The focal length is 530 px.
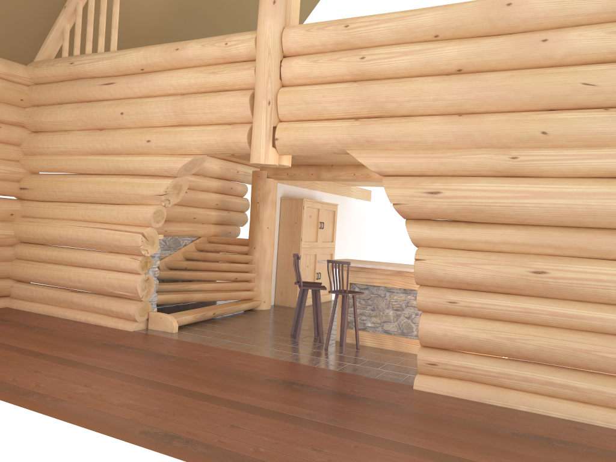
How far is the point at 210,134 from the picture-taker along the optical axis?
7.67m

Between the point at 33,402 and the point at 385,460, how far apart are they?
3.24m

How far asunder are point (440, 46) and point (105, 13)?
234 inches

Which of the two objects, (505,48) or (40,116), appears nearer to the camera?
(505,48)

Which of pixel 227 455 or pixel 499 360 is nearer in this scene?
pixel 227 455

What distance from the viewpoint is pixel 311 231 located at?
480 inches

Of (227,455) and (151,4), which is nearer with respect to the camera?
(227,455)

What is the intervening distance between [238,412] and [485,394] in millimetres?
2689

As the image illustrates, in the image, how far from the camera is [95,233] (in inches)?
339

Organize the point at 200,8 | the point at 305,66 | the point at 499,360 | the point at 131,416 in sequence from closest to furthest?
the point at 131,416, the point at 499,360, the point at 305,66, the point at 200,8

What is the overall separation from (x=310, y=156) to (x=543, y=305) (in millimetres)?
5005

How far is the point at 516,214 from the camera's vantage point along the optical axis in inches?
226

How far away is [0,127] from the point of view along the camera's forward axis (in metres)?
9.25

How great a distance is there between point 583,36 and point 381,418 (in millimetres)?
4407

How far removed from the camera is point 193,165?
800 centimetres

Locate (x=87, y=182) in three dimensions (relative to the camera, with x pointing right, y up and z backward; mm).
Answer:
(-3684, 809, -8915)

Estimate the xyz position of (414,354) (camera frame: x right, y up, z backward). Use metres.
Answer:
(1.57, -1.82, -7.87)

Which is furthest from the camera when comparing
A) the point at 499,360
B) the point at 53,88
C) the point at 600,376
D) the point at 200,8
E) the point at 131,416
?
the point at 200,8

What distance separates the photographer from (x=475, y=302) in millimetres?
5907

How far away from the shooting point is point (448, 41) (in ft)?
20.5

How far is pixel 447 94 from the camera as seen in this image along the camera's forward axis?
612 cm

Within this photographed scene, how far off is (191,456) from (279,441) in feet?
2.43

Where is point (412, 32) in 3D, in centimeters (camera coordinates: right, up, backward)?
(126, 238, -641)
